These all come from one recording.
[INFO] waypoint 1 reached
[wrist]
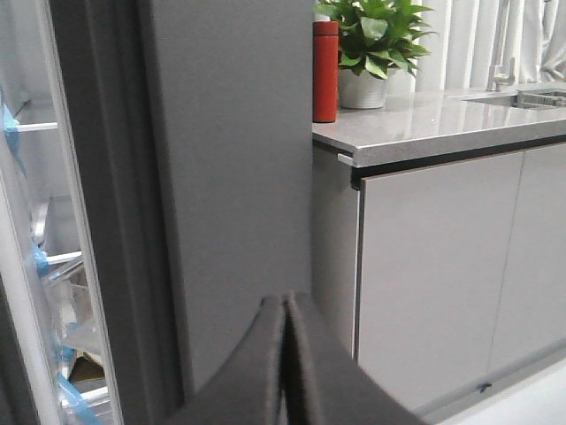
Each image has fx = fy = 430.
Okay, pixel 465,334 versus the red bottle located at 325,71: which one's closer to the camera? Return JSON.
{"result": "red bottle located at 325,71"}
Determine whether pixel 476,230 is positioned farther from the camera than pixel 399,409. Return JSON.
{"result": true}
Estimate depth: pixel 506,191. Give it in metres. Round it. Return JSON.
{"result_m": 1.18}
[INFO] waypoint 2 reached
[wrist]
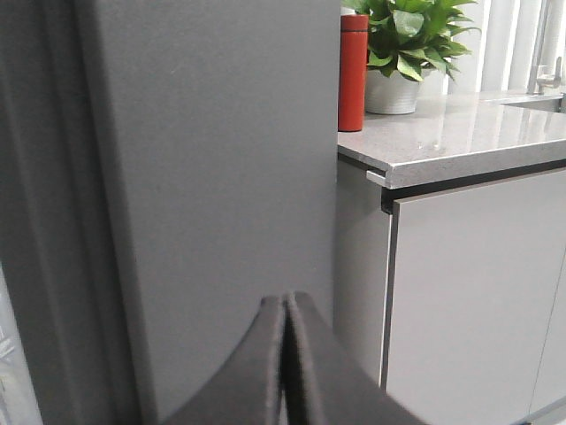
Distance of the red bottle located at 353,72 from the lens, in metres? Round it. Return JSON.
{"result_m": 0.94}
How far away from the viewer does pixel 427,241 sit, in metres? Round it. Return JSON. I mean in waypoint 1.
{"result_m": 1.09}
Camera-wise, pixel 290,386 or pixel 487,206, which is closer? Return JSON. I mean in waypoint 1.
{"result": "pixel 290,386"}
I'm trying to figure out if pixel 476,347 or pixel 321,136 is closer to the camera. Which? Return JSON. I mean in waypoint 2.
{"result": "pixel 321,136"}
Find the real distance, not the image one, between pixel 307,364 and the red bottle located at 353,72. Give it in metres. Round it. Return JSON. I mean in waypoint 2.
{"result_m": 0.93}
